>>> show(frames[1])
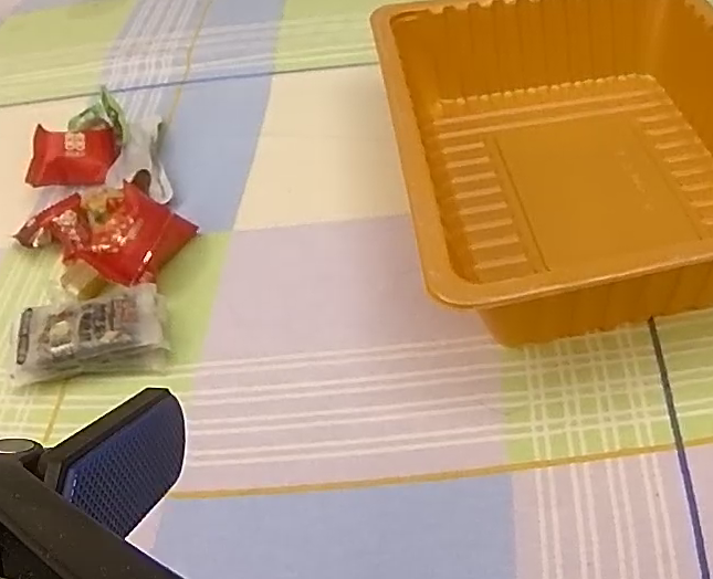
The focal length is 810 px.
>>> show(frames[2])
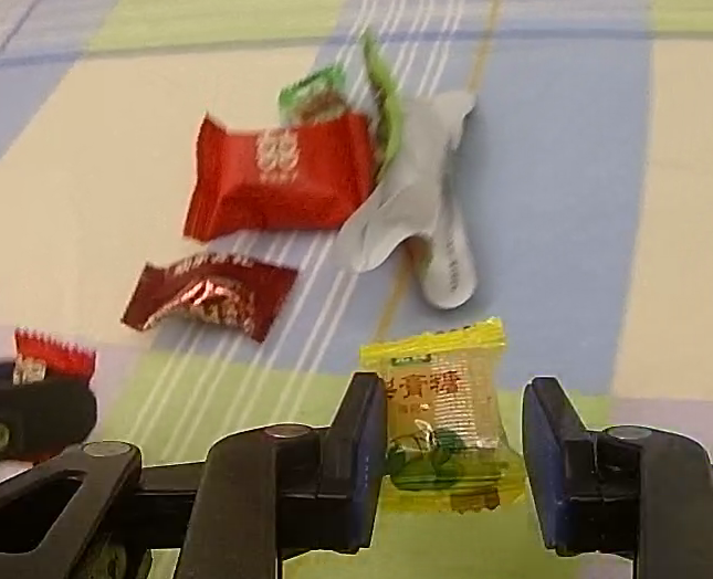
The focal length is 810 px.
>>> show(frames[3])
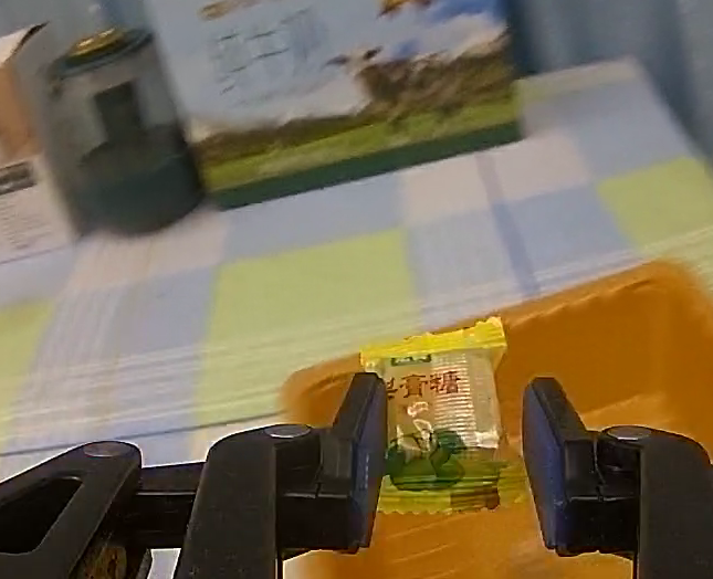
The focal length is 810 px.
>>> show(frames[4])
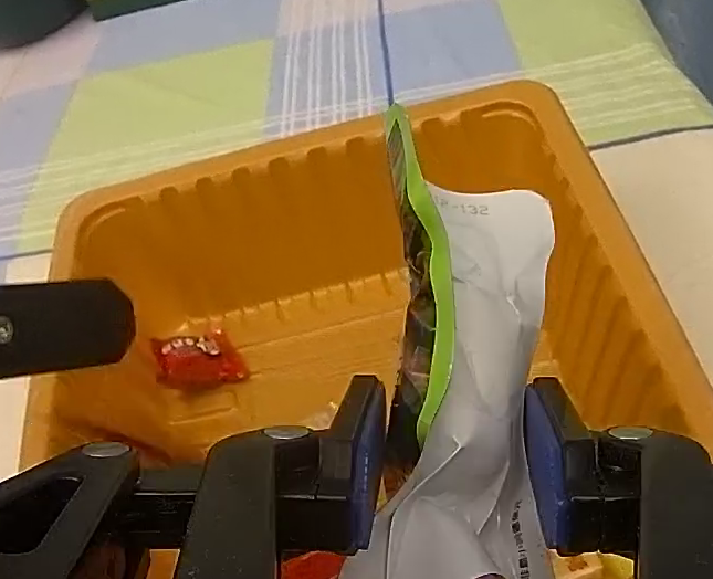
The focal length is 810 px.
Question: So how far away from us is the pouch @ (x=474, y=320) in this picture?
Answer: 5.3 in

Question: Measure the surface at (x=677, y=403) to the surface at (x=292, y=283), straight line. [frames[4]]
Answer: 7.6 in

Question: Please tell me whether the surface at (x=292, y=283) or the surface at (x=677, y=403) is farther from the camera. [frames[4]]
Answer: the surface at (x=292, y=283)

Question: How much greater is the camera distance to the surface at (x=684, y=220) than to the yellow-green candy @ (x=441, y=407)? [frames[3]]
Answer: 15.7 in

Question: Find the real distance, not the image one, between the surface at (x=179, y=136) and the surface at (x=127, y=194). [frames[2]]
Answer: 1.5 in

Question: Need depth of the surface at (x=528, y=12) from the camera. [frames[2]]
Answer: 13.7 in

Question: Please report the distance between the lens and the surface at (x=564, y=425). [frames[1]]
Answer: 13.8 in

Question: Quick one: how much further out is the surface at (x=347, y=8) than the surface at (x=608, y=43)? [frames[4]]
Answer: 3.7 in

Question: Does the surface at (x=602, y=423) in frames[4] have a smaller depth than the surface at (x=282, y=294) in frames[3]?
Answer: yes

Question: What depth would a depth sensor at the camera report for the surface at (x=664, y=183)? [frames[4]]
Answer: 14.3 in

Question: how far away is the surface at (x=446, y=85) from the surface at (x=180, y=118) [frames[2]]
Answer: 4.7 in

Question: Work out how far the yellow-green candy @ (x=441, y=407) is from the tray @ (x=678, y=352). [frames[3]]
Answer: 11.7 in

